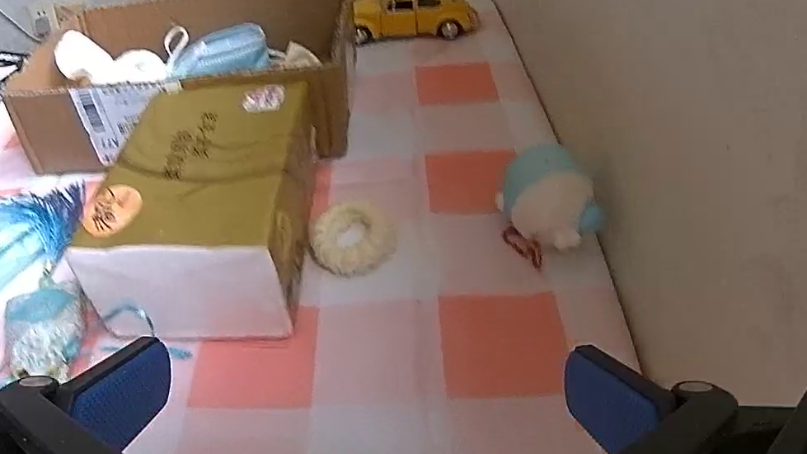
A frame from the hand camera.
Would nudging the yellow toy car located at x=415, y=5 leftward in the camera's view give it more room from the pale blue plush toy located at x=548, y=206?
yes
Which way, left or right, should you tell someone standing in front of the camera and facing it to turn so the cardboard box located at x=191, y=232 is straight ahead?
right
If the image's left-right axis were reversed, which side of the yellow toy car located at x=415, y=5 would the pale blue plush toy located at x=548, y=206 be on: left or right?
left
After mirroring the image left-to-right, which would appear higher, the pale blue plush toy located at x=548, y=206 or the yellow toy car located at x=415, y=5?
the yellow toy car
